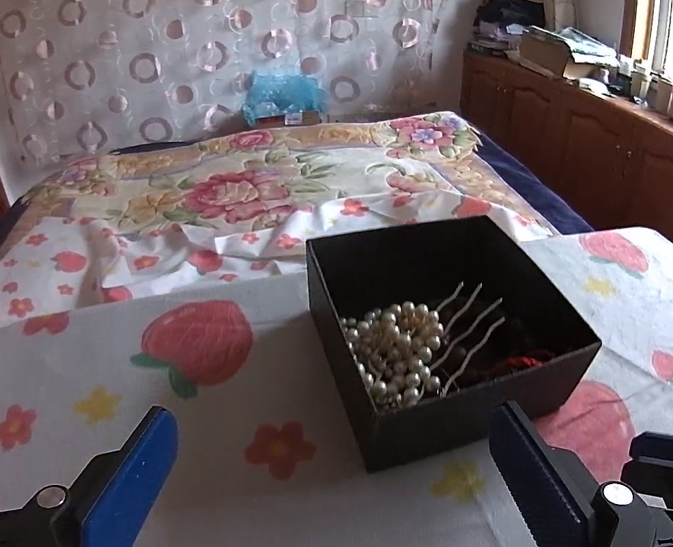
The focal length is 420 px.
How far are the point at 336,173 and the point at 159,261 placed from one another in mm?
541

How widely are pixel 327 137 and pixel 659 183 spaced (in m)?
1.13

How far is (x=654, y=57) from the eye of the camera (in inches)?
53.53

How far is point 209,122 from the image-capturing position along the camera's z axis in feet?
6.22

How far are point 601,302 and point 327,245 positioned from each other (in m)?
0.23

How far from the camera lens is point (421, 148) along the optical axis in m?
1.27

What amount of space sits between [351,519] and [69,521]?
0.473 ft

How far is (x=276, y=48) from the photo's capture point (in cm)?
179.7

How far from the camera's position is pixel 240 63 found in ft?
5.85

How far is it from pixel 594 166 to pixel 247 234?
1327mm

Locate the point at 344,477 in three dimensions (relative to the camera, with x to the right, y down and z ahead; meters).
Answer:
(0.004, 0.101, 0.191)

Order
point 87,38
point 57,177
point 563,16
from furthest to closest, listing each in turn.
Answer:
point 563,16, point 87,38, point 57,177

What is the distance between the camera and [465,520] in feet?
0.56

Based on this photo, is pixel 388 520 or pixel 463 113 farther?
pixel 463 113

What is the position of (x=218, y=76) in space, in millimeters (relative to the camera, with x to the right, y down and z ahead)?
(-553, -939, 1783)

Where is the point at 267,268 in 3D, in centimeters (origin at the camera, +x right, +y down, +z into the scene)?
(-12.4, -1.0, 75.6)

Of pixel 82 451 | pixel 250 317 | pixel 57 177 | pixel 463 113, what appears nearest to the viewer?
pixel 82 451

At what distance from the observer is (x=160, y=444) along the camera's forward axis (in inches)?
3.93

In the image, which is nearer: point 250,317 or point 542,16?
point 250,317

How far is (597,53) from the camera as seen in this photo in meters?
1.32

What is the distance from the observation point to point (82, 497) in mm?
67

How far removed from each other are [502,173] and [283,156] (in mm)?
642

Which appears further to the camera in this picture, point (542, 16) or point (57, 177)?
point (542, 16)
